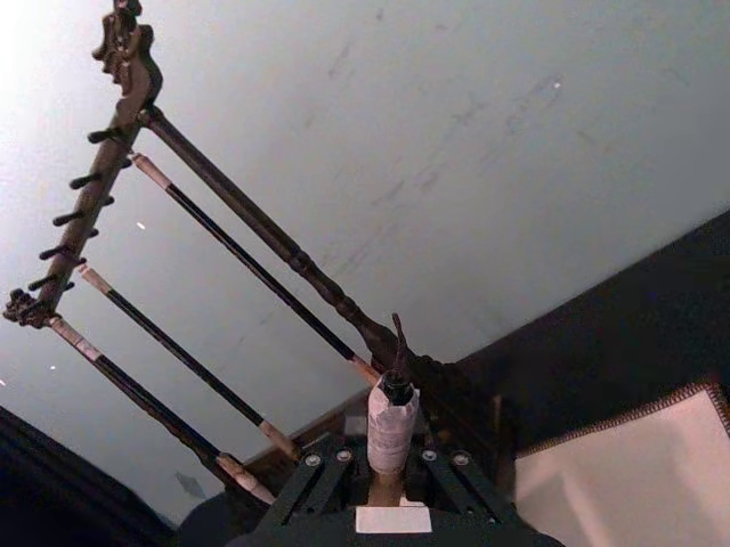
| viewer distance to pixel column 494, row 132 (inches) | 14 |
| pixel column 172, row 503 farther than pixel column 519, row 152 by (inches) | 22 |
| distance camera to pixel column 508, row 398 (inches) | 15 |
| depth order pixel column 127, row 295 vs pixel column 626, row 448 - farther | pixel column 127, row 295 |
